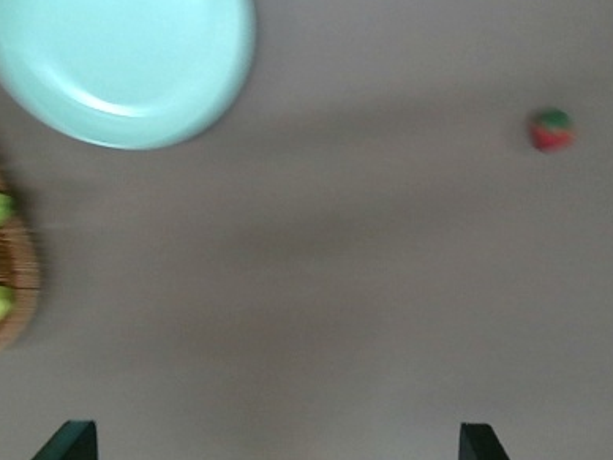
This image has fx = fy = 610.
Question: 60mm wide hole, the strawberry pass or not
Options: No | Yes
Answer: Yes

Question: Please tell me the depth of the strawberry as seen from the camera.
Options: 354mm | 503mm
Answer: 503mm

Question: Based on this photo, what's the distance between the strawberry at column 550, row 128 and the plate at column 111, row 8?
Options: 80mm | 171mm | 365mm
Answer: 365mm

